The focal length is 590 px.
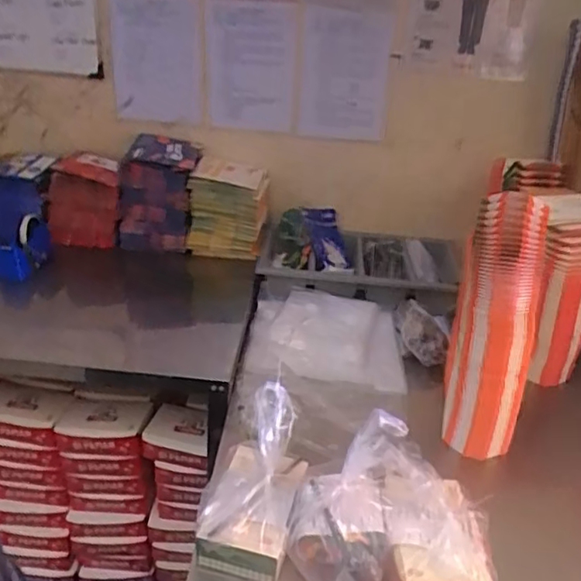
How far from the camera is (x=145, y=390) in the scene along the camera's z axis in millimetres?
1325

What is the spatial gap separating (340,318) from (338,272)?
0.15 metres

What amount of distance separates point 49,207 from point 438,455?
3.386ft

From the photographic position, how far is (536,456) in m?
1.09

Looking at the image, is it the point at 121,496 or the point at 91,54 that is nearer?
the point at 121,496

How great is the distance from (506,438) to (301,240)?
73.8cm

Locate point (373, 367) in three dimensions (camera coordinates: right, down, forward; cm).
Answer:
(16.7, 15.6, 120.3)

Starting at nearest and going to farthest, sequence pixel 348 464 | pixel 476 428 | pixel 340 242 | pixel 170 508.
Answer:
1. pixel 348 464
2. pixel 476 428
3. pixel 170 508
4. pixel 340 242

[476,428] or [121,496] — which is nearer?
[476,428]

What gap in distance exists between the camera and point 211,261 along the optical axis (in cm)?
152.0

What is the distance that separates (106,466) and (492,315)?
0.86 meters

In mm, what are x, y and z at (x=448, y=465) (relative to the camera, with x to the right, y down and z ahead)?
(283, 314, 1064)

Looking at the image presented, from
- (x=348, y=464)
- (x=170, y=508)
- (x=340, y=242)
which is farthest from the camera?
(x=340, y=242)

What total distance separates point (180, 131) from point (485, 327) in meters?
0.93

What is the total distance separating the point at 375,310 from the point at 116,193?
68.7 centimetres

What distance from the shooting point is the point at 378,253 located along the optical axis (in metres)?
1.58

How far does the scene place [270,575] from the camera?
2.504ft

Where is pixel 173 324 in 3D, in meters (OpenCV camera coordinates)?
(-0.311, 0.091, 1.572)

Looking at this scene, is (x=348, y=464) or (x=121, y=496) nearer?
(x=348, y=464)

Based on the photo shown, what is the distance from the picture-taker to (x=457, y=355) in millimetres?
1064

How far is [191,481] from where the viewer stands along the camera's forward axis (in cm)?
125.1

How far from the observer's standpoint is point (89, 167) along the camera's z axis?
58.04 inches

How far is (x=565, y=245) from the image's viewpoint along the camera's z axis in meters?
1.04
